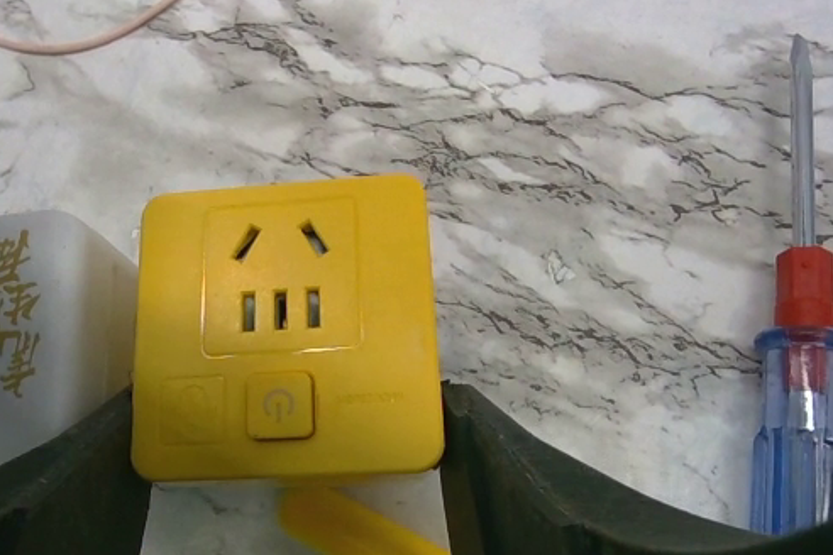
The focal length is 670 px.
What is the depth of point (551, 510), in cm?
7.9
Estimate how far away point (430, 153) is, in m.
0.23
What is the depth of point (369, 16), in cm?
24.5
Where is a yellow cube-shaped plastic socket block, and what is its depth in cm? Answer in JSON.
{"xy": [285, 366], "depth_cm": 12.4}
